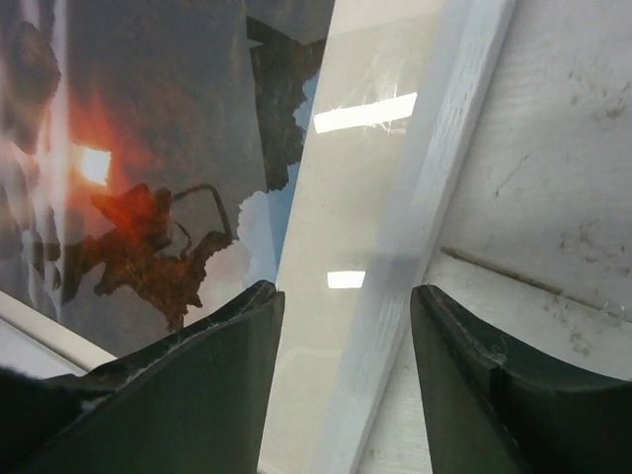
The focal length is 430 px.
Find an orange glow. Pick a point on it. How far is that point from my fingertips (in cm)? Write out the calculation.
Where the fingertips would meet: pixel (344, 289), depth ≈ 14.9 cm
Orange glow: pixel (96, 158), depth ≈ 25.7 cm
Ahead = object depth − fingertip depth = 25.7 − 14.9 = 10.8 cm
Right of the fingertips ≈ -15.3 cm
Down from the fingertips ≈ -6.5 cm
Total distance = √(ahead² + right² + down²) = √(10.8² + (-15.3)² + (-6.5)²) = 19.8 cm
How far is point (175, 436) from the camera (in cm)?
6.2
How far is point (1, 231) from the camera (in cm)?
31.0
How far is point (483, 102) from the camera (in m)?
0.17
